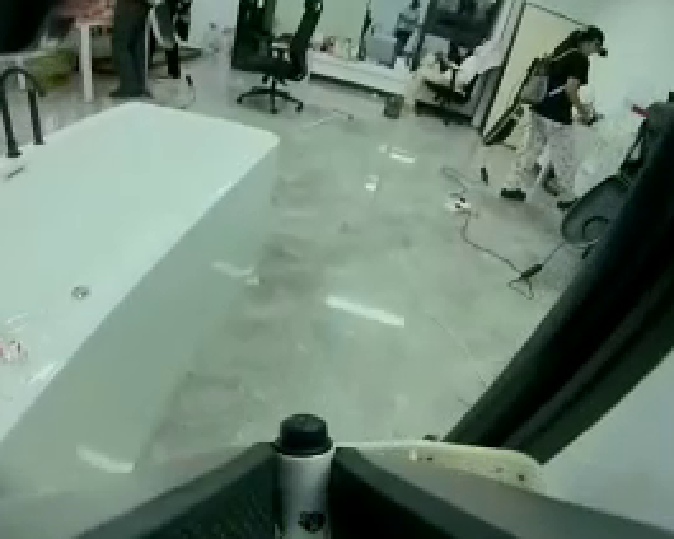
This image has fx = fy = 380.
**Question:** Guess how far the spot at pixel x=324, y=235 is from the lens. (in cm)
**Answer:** 218.5 cm

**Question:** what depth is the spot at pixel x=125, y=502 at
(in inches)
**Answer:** 2.5 in

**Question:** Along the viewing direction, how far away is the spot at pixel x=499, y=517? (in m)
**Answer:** 0.065 m

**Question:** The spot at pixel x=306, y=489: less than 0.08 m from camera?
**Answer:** no

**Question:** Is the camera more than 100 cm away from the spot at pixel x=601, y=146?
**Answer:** yes

